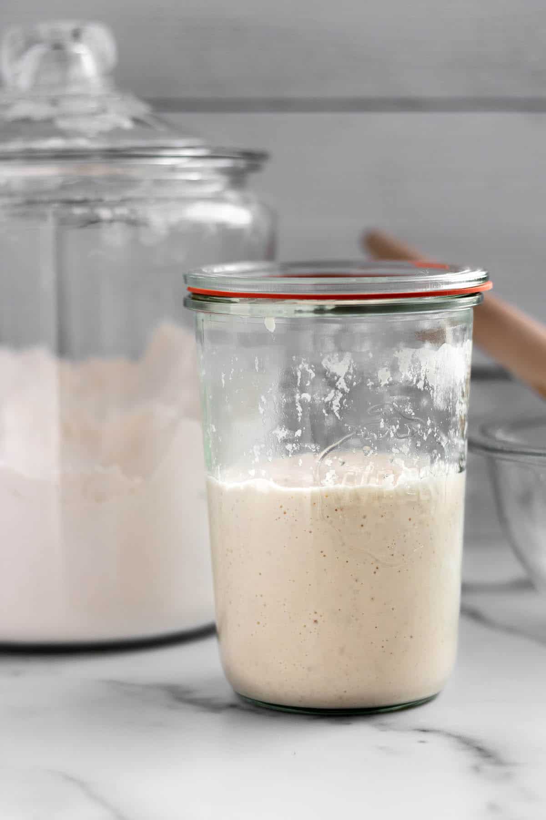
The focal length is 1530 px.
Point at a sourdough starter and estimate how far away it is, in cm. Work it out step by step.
Pixel: (338, 581)
Opposite edges: (220, 628), (461, 532)
Apparent size = √((461 - 220)² + (628 - 532)²) = 259 px
True size ≈ 9.2 cm
Distance = focal length · true size / apparent size = 1530 · 9.2 / 259 = 54.3 cm
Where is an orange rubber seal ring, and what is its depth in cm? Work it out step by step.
Pixel: (345, 297)
Opposite edges: (190, 292), (489, 289)
Apparent size = √((489 - 190)² + (292 - 289)²) = 299 px
True size ≈ 10.5 cm
Distance = focal length · true size / apparent size = 1530 · 10.5 / 299 = 53.7 cm
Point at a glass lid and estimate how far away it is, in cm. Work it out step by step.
Pixel: (336, 281)
Opposite edges: (186, 281), (488, 279)
Apparent size = √((488 - 186)² + (281 - 279)²) = 302 px
True size ≈ 10.6 cm
Distance = focal length · true size / apparent size = 1530 · 10.6 / 302 = 53.7 cm
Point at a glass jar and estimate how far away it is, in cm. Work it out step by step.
Pixel: (336, 475)
Opposite edges: (333, 262), (336, 712)
Apparent size = √((336 - 333)² + (712 - 262)²) = 450 px
True size ≈ 15.9 cm
Distance = focal length · true size / apparent size = 1530 · 15.9 / 450 = 54.1 cm
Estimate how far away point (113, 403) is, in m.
0.618
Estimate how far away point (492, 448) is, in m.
0.630
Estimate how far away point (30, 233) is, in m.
0.619
